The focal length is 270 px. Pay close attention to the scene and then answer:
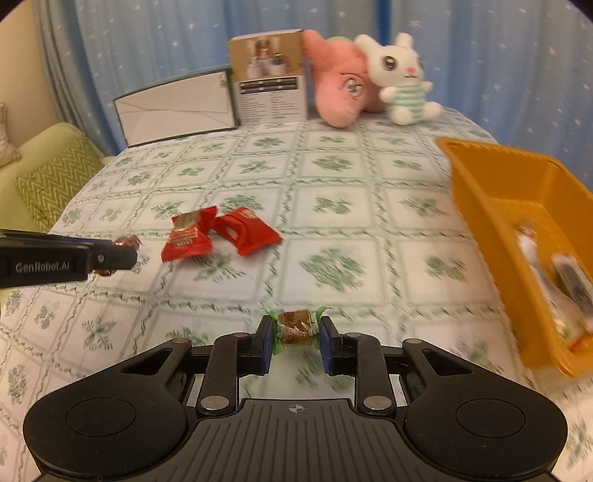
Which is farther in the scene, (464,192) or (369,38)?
(369,38)

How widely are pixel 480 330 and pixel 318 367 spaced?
0.407 ft

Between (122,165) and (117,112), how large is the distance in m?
0.14

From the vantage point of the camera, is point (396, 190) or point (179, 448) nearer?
point (179, 448)

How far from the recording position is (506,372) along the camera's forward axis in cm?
14.1

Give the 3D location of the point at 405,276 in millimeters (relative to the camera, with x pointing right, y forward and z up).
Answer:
(89, 212, -16)

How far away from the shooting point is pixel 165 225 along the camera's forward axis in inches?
11.44

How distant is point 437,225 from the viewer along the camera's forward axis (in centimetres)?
25.0

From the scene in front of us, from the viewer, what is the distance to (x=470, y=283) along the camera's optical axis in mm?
198

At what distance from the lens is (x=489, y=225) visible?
18.2cm

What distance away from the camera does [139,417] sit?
46mm

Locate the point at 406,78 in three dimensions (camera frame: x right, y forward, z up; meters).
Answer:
(0.191, 0.379, 0.307)

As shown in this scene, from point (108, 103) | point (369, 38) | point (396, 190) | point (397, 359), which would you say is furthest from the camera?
point (108, 103)

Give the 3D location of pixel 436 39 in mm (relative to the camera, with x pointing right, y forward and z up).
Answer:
(333, 437, 513)

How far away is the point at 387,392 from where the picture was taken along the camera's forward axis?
6.0 cm

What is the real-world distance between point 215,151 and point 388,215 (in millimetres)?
295

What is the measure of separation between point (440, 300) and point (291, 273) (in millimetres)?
122

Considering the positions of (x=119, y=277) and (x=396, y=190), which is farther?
(x=396, y=190)

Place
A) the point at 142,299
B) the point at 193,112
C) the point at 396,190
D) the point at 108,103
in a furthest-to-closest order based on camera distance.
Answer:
the point at 108,103, the point at 193,112, the point at 396,190, the point at 142,299

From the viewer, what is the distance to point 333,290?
0.21 meters

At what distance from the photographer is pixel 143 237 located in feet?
0.92

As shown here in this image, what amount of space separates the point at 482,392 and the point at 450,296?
0.16 m

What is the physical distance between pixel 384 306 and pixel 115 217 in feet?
1.14
